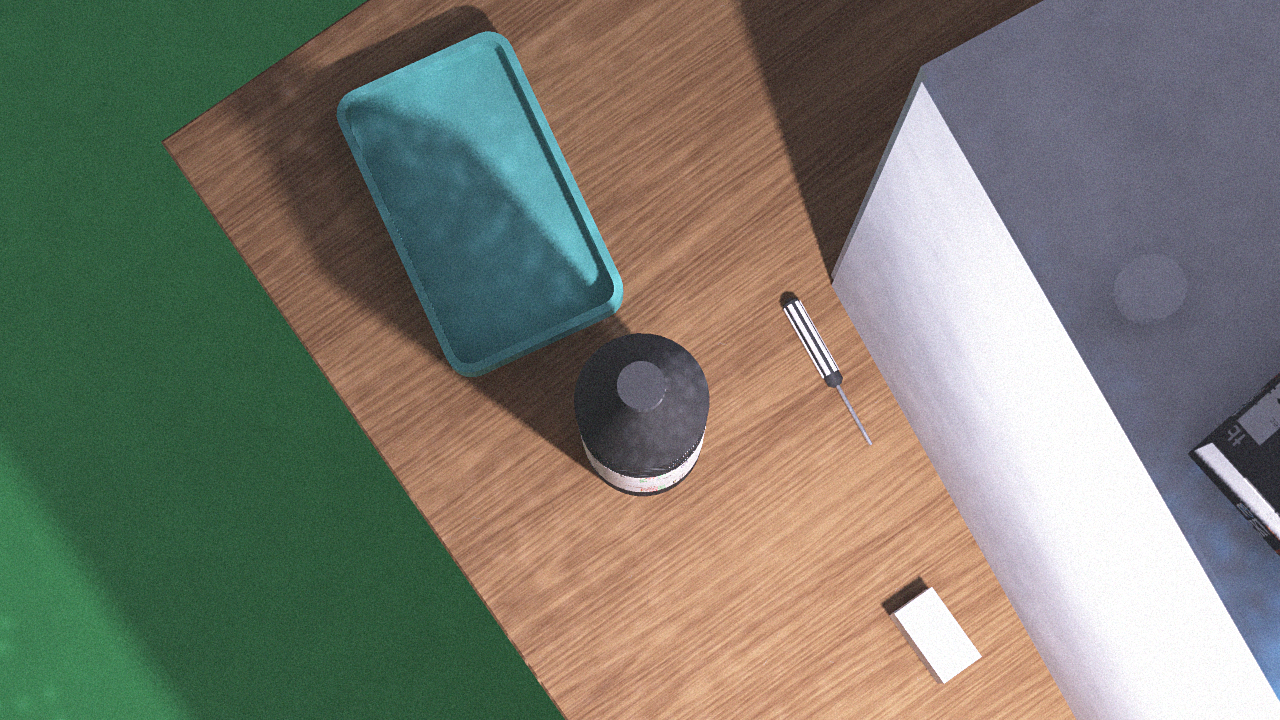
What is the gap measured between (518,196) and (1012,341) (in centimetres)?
59.7

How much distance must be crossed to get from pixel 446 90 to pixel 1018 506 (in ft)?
1.85

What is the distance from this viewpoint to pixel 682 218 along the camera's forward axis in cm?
183.7

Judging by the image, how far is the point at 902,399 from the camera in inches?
70.41

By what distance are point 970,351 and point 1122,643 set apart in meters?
0.20

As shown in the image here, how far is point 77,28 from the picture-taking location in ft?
9.01

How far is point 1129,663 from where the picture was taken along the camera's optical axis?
1484 millimetres

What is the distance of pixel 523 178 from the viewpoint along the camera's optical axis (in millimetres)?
1839

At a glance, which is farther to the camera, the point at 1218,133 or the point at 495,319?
the point at 495,319

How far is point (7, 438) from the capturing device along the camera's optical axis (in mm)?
2684

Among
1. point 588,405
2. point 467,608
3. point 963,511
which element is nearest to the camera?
point 588,405

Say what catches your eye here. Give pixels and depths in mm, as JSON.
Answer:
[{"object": "tray", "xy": [480, 204], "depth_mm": 1836}, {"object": "cap", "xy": [1150, 289], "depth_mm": 1186}]

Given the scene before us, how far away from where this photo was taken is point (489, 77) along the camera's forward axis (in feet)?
6.07

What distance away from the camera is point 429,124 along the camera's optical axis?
1.84m

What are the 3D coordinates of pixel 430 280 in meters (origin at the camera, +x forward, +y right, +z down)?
(1.829, -0.157, -0.059)

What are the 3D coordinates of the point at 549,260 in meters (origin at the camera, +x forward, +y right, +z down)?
(1.830, -0.068, -0.074)

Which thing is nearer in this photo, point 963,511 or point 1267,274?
point 1267,274

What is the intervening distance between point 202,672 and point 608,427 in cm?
122.0
